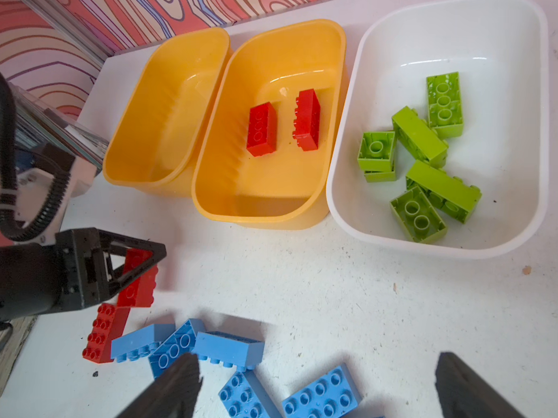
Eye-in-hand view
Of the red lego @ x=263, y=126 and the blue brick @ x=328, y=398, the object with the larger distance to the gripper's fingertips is the red lego.
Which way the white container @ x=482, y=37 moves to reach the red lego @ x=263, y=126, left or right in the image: left.
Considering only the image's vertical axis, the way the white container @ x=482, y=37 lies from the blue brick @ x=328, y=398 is up.
